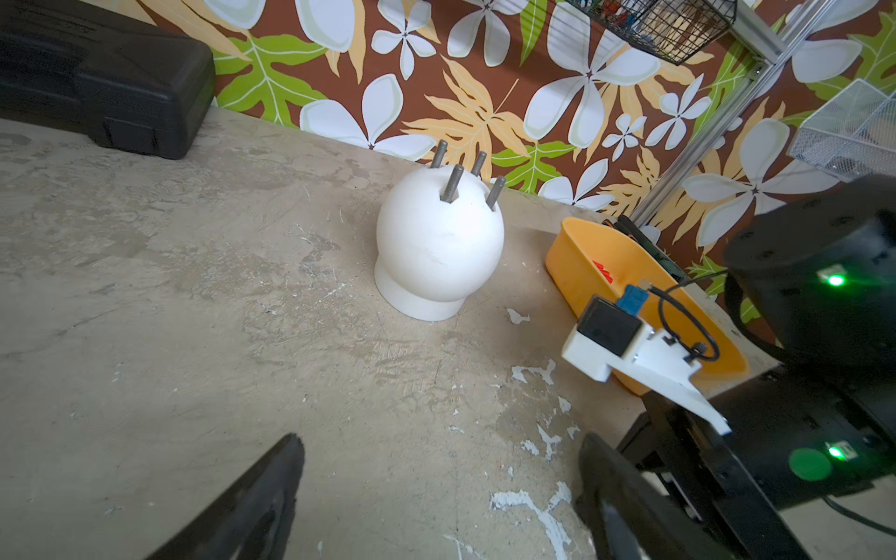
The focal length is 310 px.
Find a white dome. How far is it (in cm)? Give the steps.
Position in the image: (436, 242)
Opposite edges: (417, 318), (458, 164)
Span in pixels = sqrt((458 - 417)^2 + (318 - 164)^2) = 159 px
Actual span: about 13.2 cm
Distance from the camera = focal length * actual span / span in pixels = 310 * 13.2 / 159 = 25.7 cm
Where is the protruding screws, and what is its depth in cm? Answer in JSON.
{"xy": [456, 177], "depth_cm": 24.0}
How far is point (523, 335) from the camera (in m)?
0.338
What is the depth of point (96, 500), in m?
0.144
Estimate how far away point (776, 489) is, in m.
0.160
